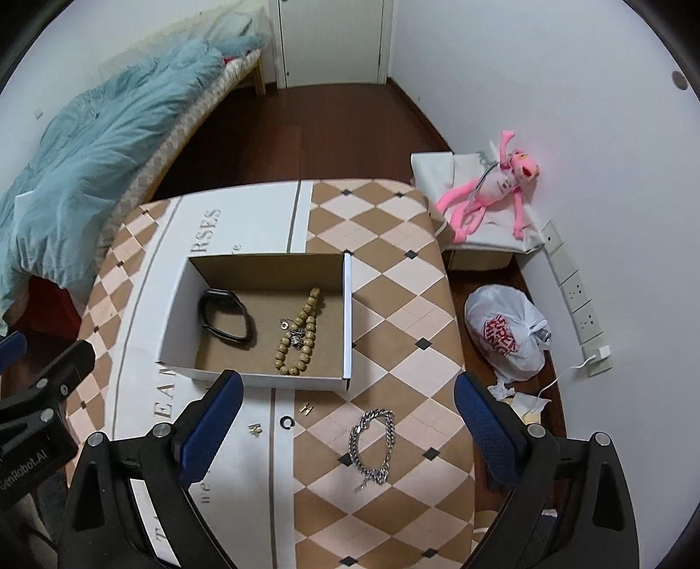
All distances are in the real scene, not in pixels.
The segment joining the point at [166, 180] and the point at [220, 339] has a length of 1392 mm.
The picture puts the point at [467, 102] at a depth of 848 mm.
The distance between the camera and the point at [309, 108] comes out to 1496 mm.
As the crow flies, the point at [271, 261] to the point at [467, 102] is 1156 mm.
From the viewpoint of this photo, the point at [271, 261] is 266 mm away.
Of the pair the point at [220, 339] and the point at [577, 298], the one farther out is the point at [577, 298].
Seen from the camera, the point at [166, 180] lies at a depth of 1140 mm.
